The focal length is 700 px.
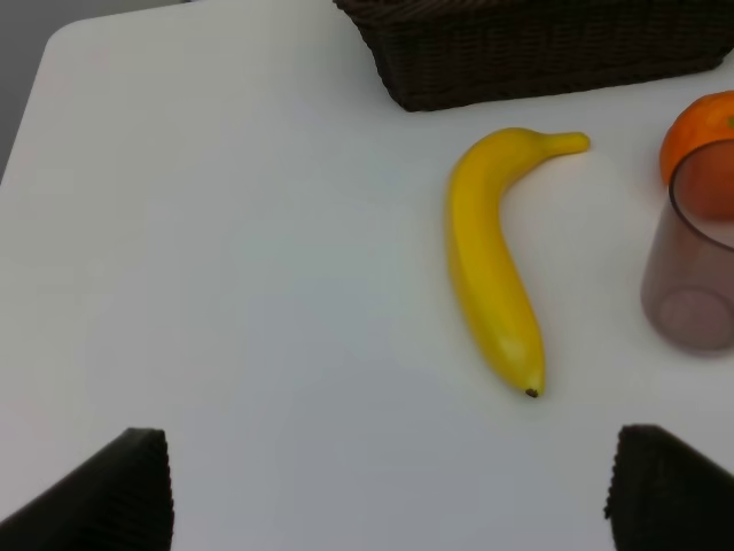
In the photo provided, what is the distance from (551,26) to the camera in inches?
17.82

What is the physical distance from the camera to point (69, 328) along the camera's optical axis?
0.444 metres

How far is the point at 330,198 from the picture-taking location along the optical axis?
0.482 metres

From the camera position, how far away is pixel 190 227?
481mm

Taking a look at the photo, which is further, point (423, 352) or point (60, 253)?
point (60, 253)

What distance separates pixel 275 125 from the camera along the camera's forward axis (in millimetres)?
532

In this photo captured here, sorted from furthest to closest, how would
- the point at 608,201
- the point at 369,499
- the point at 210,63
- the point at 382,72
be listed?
the point at 210,63 > the point at 382,72 > the point at 608,201 > the point at 369,499

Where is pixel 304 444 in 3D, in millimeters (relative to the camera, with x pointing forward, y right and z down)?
(380, -34, 94)

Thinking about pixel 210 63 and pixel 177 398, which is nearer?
pixel 177 398

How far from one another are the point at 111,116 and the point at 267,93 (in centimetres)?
12.6

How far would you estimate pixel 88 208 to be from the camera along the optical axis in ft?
1.654

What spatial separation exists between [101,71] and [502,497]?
474mm

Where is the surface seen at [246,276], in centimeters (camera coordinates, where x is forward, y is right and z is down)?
(45.2, -7.8, 0.3)

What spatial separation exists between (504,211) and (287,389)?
18.1cm

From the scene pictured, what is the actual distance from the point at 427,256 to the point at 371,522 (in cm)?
16.7

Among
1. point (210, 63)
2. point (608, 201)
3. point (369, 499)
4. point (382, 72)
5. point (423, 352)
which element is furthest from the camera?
point (210, 63)

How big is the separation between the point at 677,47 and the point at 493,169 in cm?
15.4

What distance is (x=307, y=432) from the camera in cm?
38.4

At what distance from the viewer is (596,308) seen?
0.407 metres

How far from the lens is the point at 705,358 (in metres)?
0.381

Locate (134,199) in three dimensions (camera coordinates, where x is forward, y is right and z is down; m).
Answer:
(0.504, -0.167, -0.052)

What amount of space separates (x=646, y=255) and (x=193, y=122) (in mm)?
343

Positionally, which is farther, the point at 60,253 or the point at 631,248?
the point at 60,253
